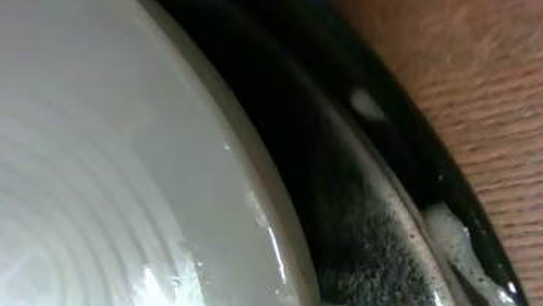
Q: Camera-to-plate seen at <45, 186> range? Round it.
A: 14 cm.
Q: the depth at the spot at pixel <239, 132>? Round it.
A: I'd say 11 cm.
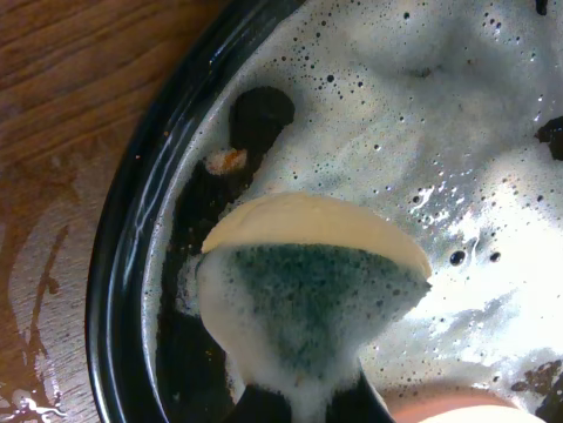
Q: Camera-to-spot at pixel <526, 375> range? Round it.
A: 20 cm.
Q: the depth at the spot at pixel <384, 115>? Round it.
A: I'd say 14 cm.
